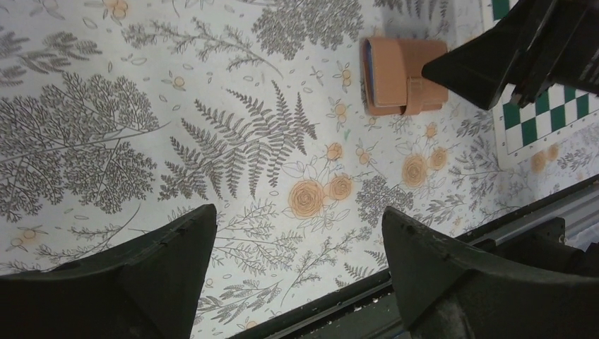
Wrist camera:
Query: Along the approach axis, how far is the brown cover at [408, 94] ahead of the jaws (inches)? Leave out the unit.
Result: 7.4
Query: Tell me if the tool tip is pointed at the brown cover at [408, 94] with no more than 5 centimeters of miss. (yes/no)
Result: no
